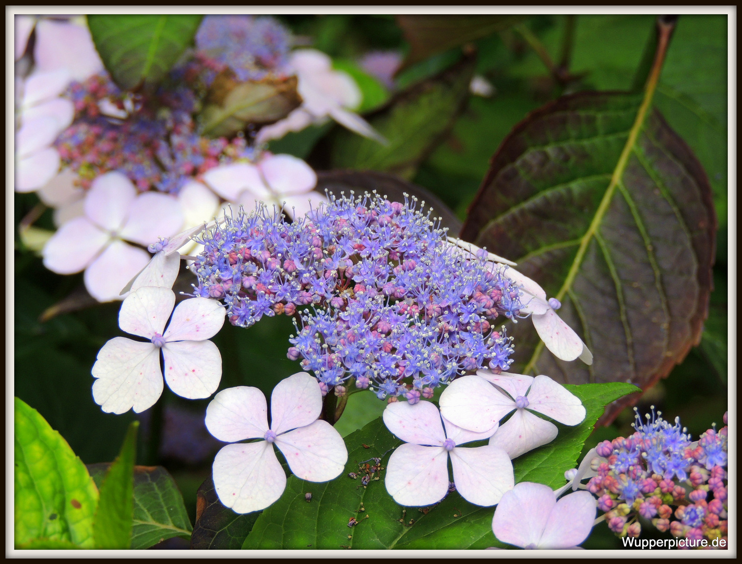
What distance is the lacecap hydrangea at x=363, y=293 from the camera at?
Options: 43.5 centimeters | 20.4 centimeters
20.4 centimeters

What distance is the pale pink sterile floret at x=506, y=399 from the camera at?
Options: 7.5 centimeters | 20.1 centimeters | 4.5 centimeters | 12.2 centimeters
20.1 centimeters

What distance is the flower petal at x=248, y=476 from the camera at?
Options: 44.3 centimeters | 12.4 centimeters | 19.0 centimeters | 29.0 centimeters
19.0 centimeters

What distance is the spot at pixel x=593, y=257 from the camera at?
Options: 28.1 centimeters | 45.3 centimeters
28.1 centimeters

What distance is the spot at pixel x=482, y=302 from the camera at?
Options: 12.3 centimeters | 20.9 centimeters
20.9 centimeters

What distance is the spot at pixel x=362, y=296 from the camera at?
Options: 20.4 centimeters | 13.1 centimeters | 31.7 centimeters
20.4 centimeters

